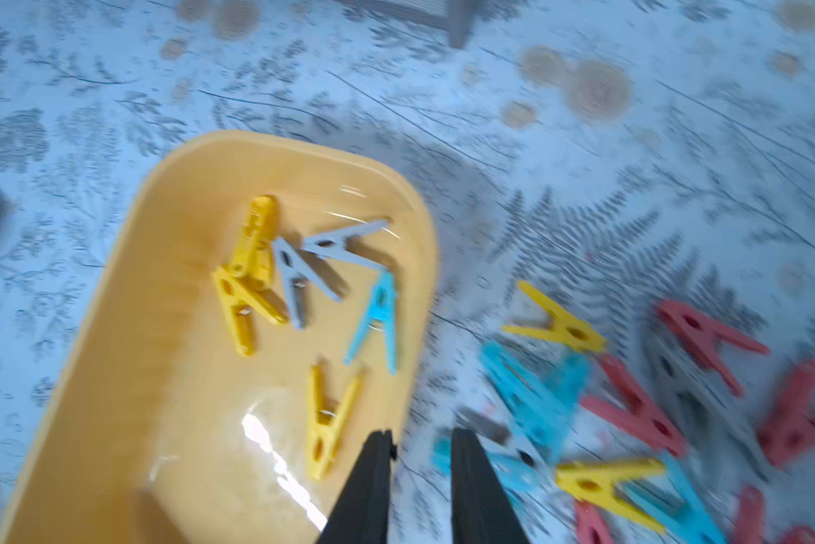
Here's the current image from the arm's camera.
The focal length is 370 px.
Distance of the glossy rounded storage box at (129, 396) from the gripper fingertips? Answer: 20.4 centimetres
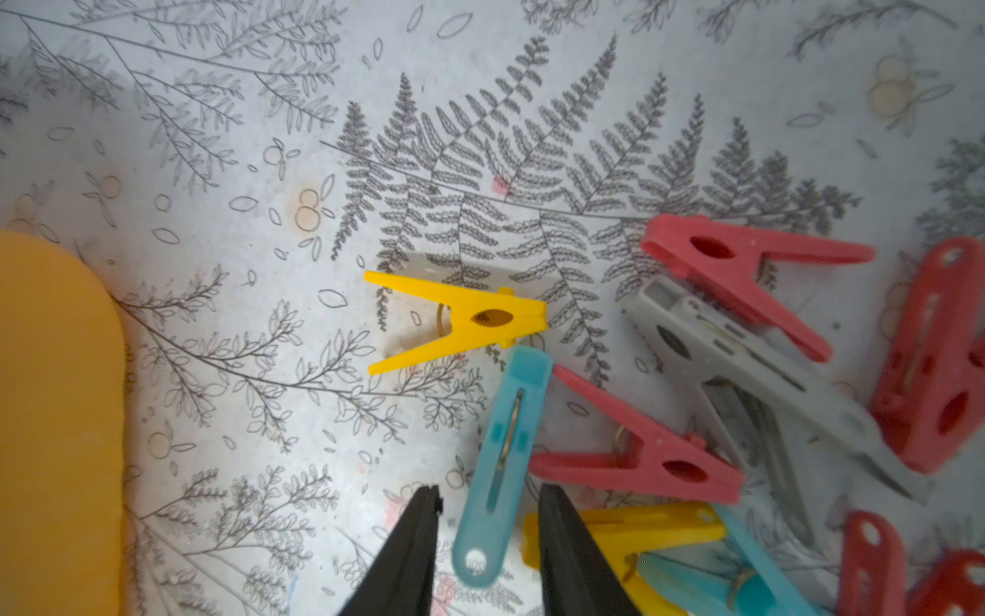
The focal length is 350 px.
Distance of the teal clothespin at (506, 426) from the gripper fingertips? Answer: 2.0 centimetres
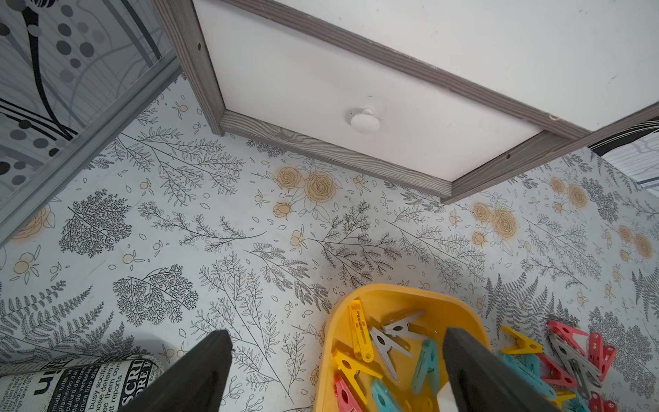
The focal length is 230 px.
Distance of the newspaper-print roll at (71, 382) from the gripper fingertips? Answer: 22.7 centimetres
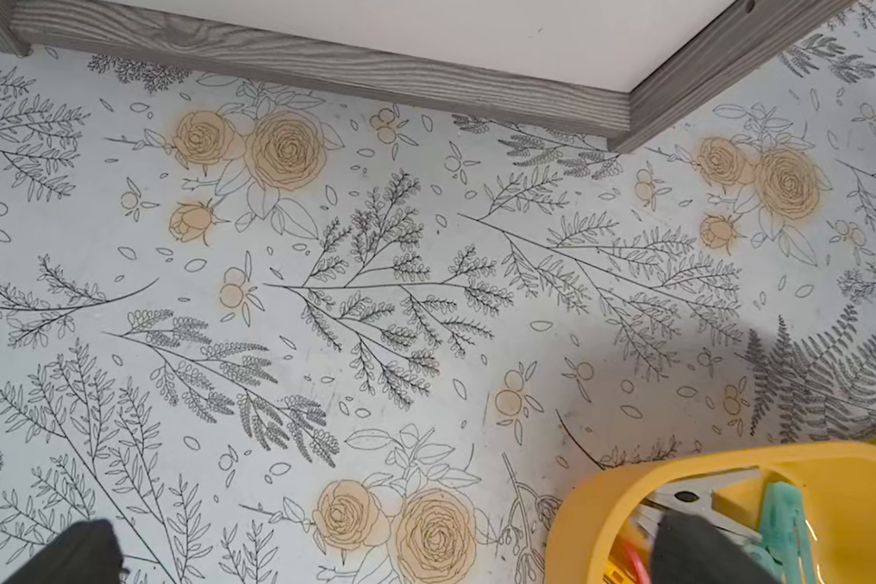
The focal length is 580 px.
Distance of the box at (570, 550) from the gripper fingertips? Answer: 17.7 centimetres
